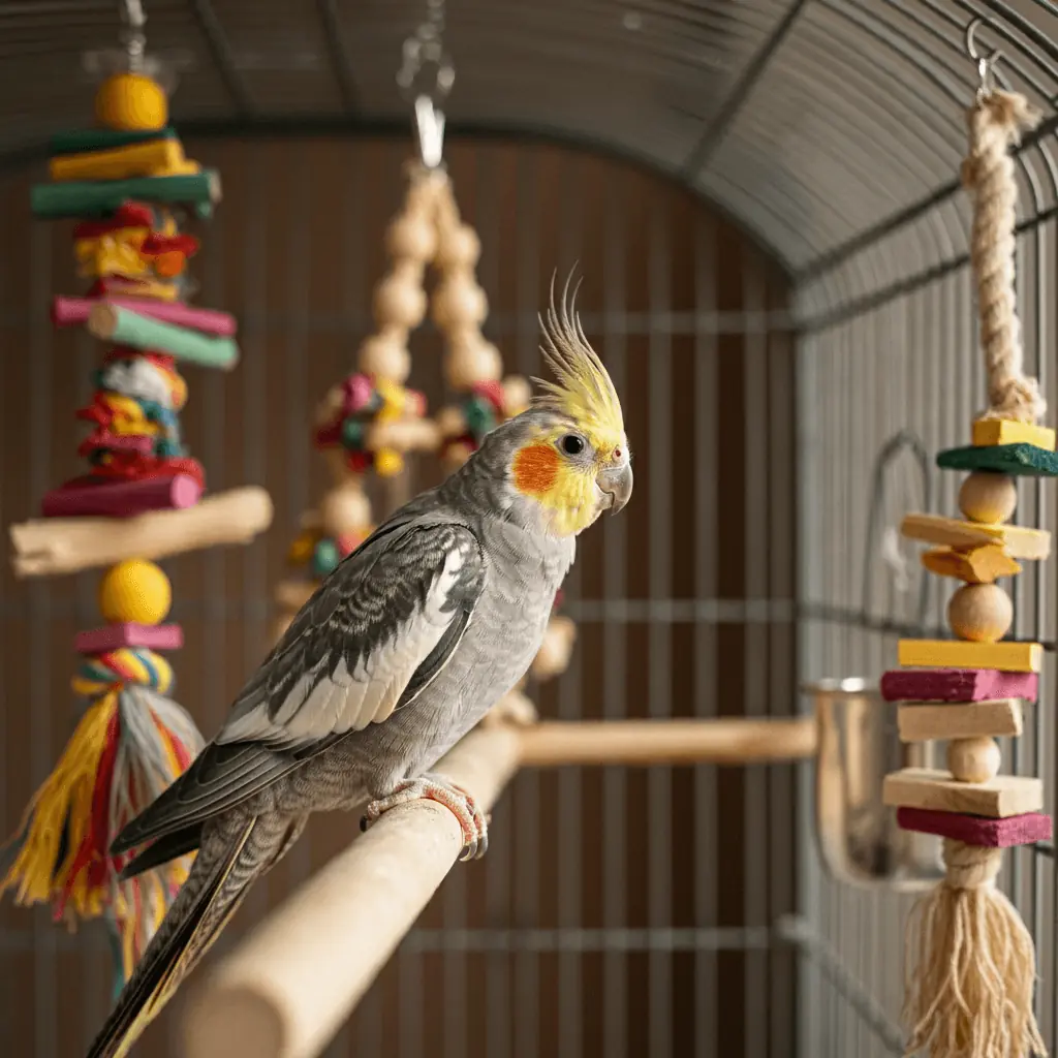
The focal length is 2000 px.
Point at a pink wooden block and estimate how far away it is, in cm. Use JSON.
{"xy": [145, 309], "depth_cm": 70.6}
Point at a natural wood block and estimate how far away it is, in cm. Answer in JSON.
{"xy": [962, 794], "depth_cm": 63.1}
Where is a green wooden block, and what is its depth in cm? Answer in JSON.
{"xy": [123, 192], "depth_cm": 70.7}
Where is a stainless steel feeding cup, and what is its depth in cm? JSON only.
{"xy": [860, 789], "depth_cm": 78.2}
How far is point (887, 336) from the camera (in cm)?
96.5
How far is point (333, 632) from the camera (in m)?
0.628
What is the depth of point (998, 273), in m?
0.630
